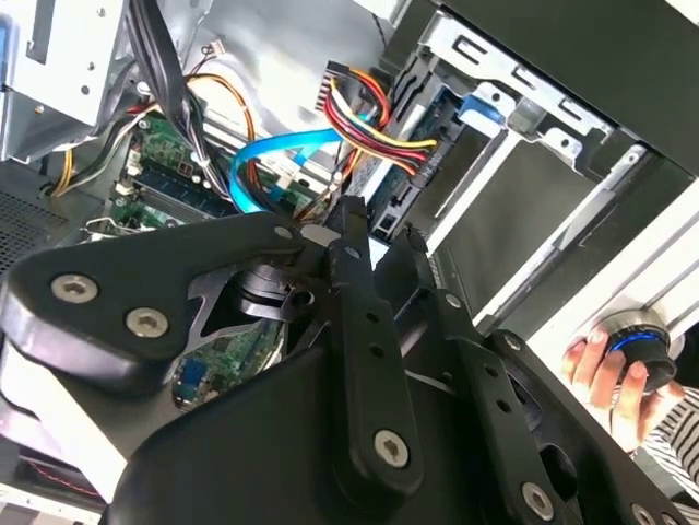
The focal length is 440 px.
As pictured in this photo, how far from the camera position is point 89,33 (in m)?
0.157

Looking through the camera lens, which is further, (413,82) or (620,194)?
(413,82)

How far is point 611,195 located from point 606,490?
133mm

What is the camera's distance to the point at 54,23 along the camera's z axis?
156mm

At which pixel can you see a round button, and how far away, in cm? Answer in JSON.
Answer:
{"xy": [639, 342], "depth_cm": 39.9}

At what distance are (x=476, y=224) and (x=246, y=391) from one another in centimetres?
26.9

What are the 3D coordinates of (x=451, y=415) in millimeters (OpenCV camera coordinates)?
(21, 30, 85)

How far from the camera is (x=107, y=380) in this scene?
6.3 centimetres

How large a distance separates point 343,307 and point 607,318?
0.423 m

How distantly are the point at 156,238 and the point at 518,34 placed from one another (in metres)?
0.131

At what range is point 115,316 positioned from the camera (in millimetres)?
66

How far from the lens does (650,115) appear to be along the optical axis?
155 mm

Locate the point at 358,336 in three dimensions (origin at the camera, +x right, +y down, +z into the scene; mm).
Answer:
(2, 15, 83)

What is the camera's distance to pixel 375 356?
0.080 metres

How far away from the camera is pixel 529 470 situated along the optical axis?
7.1 centimetres

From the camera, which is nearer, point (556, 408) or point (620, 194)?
point (556, 408)

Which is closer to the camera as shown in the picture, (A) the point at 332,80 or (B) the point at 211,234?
(B) the point at 211,234

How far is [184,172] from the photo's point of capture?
1.084 feet
